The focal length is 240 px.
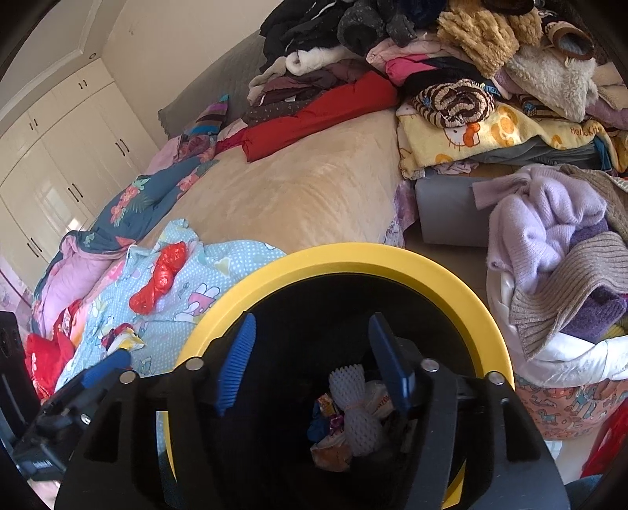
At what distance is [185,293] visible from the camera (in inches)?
12.41

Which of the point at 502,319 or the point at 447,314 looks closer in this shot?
the point at 447,314

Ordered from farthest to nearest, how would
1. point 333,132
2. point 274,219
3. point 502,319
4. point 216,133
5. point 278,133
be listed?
point 216,133 > point 278,133 > point 333,132 > point 274,219 > point 502,319

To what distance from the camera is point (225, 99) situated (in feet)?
4.259

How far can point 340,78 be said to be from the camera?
60.9 cm

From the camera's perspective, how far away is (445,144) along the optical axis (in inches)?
19.39

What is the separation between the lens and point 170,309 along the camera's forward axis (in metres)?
0.310

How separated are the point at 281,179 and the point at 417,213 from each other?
18.20 inches

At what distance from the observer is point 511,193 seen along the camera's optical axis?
0.363m

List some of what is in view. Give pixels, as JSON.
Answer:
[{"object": "white foam net sleeve", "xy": [359, 416]}]

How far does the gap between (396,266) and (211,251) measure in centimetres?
25.9

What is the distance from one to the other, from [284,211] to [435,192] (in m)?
0.427

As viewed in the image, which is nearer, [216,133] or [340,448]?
[340,448]

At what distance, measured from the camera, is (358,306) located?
0.228 metres

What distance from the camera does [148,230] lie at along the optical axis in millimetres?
828

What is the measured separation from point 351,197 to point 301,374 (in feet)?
1.069

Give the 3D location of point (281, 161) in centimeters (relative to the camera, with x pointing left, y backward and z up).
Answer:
(7.9, -57.2, 24.2)

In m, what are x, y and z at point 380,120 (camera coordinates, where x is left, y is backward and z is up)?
(-0.194, -0.583, 0.387)
